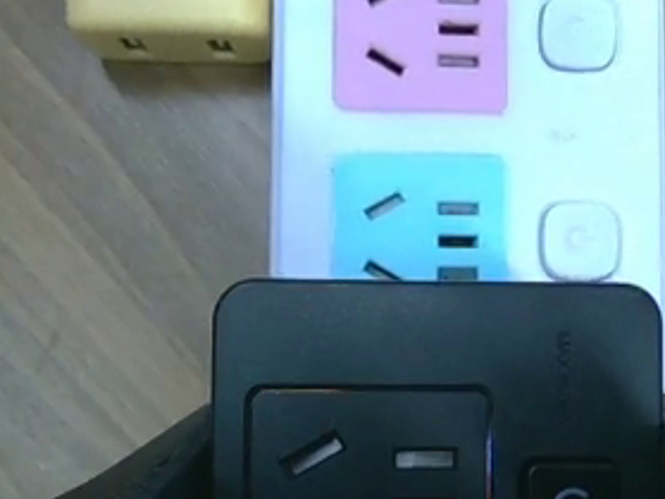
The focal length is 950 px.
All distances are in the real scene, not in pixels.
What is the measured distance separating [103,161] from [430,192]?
0.265 ft

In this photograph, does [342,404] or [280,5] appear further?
[280,5]

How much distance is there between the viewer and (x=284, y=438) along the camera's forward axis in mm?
121

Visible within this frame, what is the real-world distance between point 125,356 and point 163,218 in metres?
0.031

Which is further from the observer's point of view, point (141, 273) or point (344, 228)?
point (141, 273)

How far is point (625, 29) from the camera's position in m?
0.174

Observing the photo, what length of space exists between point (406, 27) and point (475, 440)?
0.087m

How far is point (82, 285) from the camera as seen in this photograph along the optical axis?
21.3 cm

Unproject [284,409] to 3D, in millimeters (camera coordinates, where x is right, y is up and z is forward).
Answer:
(-6, -20, 121)

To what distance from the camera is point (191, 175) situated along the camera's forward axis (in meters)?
0.214

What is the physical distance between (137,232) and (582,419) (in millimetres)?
123

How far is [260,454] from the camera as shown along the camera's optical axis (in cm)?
12.1

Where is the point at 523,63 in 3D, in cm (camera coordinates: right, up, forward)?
(3.6, 3.5, 17.4)

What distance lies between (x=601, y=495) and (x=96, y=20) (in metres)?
0.134

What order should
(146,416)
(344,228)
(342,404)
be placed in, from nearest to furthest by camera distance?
(342,404)
(344,228)
(146,416)

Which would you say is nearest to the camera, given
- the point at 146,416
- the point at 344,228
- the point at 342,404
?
the point at 342,404

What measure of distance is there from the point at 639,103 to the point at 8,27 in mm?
137

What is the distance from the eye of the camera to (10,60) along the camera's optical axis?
8.62 inches

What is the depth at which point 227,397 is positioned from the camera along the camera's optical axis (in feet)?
0.403

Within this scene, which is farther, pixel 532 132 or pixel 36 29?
pixel 36 29

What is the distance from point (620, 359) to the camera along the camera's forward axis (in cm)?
11.9

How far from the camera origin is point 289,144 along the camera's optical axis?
6.88 inches

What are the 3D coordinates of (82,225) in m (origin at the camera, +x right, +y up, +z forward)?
(-0.053, 0.005, 0.214)
